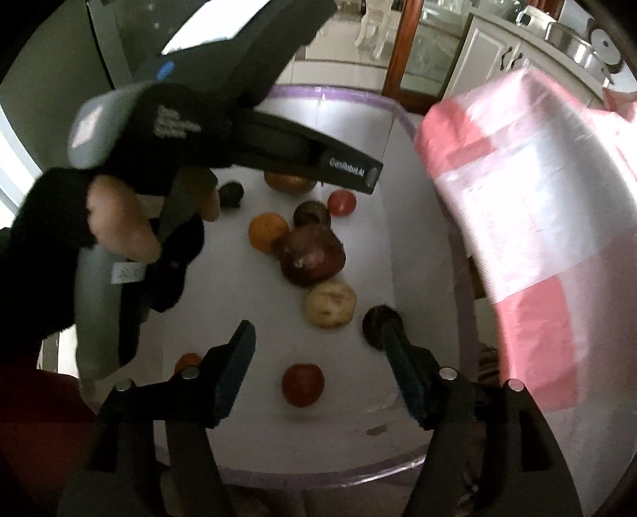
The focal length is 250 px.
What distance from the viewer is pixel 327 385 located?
0.691 feet

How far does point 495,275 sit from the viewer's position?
7.6 centimetres

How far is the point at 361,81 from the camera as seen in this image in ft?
4.337

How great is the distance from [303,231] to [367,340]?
11.9cm

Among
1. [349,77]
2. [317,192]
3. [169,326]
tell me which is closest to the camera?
[169,326]

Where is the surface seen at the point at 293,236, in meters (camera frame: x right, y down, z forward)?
(-0.023, -0.025, 0.219)

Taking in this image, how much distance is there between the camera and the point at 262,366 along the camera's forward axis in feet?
0.702

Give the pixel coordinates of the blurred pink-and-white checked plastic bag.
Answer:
[530,222]

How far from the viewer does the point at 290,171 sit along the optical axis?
0.311ft

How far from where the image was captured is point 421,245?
7.79 inches

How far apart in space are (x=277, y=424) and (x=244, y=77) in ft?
0.814

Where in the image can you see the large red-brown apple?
(290, 182)

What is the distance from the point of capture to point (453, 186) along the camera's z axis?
8.9 cm

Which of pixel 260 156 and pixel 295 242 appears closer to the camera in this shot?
pixel 260 156

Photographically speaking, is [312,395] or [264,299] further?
[264,299]

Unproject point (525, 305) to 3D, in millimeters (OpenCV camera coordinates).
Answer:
(78, 16, 68)

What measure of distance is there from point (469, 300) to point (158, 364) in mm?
278

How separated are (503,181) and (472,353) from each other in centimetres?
9.6

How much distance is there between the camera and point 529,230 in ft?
0.227
